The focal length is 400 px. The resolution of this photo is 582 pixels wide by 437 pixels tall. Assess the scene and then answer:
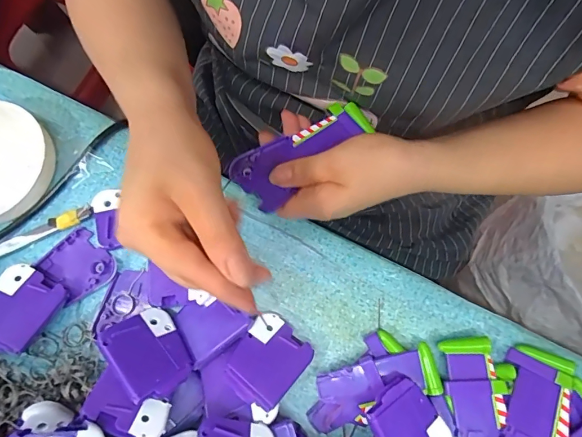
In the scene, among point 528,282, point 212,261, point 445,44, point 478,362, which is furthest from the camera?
point 528,282

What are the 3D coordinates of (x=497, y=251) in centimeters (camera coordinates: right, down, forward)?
(39.1, 6.3, 74.9)

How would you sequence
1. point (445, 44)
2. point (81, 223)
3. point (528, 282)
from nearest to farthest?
point (445, 44), point (81, 223), point (528, 282)

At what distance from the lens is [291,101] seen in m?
0.358

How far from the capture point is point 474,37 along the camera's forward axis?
9.61 inches

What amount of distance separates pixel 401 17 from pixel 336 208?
5.15 inches

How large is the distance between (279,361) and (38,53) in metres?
1.332

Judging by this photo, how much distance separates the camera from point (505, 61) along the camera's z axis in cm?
25.2

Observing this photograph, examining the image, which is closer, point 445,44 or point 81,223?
point 445,44

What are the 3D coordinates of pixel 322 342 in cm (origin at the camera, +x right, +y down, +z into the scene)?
(2.6, 10.1, 32.2)

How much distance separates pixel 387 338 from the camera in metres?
0.313

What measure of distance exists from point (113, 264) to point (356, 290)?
0.204 meters

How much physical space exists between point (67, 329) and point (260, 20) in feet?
0.927

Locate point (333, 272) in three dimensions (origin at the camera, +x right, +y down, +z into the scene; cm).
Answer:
(3.6, 4.5, 33.4)

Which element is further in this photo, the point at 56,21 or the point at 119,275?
the point at 56,21

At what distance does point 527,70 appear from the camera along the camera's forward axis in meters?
0.252

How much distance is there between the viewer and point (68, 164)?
0.348 metres

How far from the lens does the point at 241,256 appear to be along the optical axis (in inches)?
9.03

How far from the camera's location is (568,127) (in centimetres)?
31.3

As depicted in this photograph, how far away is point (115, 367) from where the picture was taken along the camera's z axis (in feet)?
0.880

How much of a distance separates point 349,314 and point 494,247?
55.6 centimetres

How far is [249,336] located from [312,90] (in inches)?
8.05

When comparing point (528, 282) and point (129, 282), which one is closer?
point (129, 282)
